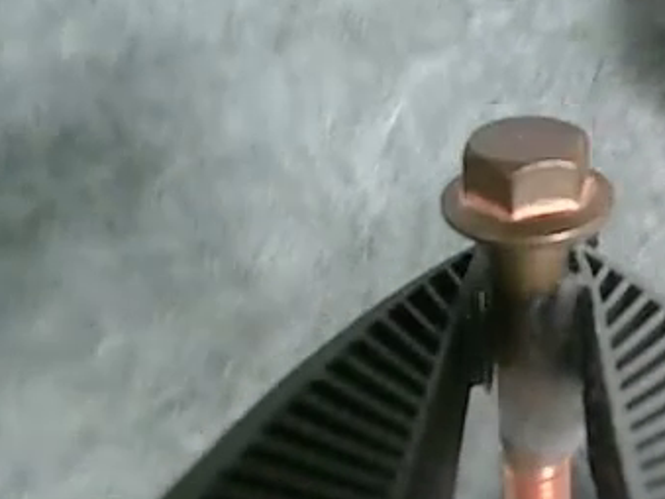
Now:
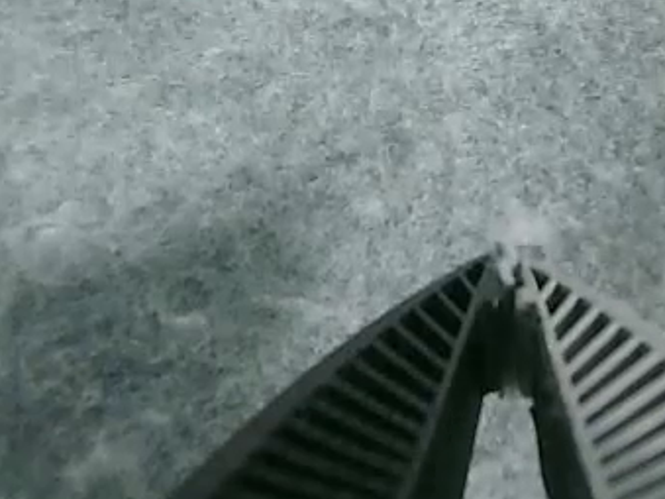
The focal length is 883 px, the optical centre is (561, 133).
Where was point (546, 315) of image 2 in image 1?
on the gripper
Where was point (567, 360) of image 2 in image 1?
on the gripper
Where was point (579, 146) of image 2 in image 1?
hidden
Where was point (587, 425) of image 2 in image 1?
on the gripper
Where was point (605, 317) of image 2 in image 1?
on the gripper
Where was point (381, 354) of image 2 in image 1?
on the gripper
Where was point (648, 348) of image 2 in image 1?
on the gripper
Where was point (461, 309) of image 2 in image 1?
on the gripper
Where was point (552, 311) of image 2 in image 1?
on the gripper
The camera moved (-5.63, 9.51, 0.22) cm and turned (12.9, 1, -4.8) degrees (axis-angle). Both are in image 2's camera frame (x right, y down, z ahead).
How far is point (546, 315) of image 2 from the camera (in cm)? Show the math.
Match in image 1: it moves with the camera, so can't triangulate
Depth ~ 11.3 cm
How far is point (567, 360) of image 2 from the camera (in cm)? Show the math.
Match in image 1: it moves with the camera, so can't triangulate
Depth ~ 10.4 cm
